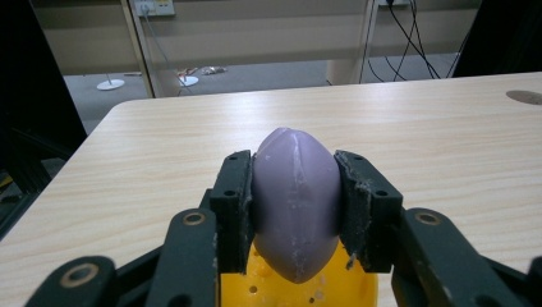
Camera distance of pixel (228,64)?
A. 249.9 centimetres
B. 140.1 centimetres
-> B. 140.1 centimetres
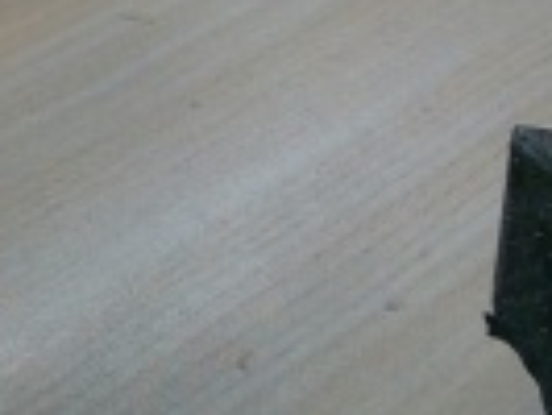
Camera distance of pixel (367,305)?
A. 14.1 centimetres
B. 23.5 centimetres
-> A. 14.1 centimetres
